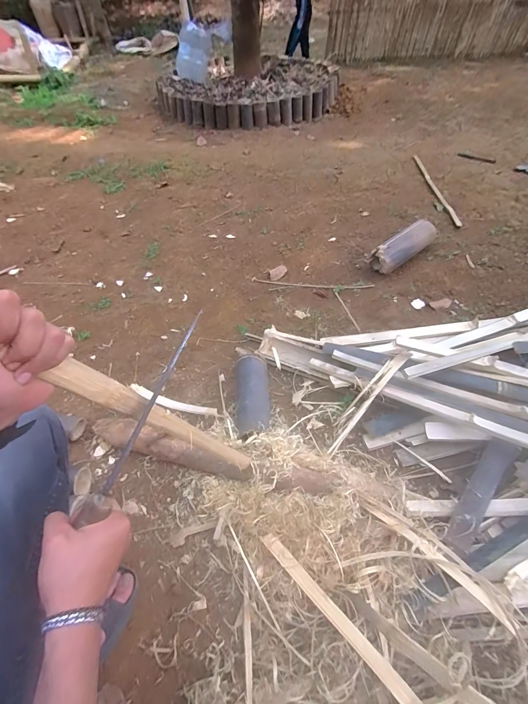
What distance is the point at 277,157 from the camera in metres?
2.021

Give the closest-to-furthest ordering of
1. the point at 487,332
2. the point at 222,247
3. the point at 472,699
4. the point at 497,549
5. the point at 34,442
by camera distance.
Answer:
the point at 34,442
the point at 472,699
the point at 497,549
the point at 487,332
the point at 222,247

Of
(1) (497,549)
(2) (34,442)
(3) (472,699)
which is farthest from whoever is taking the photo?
(1) (497,549)

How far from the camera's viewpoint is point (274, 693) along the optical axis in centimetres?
50.2

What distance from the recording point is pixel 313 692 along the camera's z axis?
0.503 meters

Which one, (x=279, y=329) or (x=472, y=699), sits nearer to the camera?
(x=472, y=699)

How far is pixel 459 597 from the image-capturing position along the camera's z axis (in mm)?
589

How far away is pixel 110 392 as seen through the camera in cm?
35.2

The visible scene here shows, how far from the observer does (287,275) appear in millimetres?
1267

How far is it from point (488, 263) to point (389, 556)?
121.2 centimetres

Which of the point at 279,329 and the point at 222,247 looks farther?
the point at 222,247

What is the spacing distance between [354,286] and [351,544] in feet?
2.923

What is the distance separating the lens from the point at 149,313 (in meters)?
1.119

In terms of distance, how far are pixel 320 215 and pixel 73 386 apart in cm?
149.5

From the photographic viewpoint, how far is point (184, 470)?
2.466ft

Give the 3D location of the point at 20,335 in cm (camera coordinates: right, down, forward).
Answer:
(-18.6, -1.3, 24.9)

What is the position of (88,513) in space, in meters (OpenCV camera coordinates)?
(-0.180, 0.166, 0.335)

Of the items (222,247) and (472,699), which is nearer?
(472,699)

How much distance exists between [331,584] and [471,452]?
475 mm

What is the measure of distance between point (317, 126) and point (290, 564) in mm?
2711

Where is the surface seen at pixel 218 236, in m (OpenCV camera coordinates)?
(-0.204, -0.515, 1.458)

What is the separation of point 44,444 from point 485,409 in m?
0.875

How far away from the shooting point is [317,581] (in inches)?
23.18
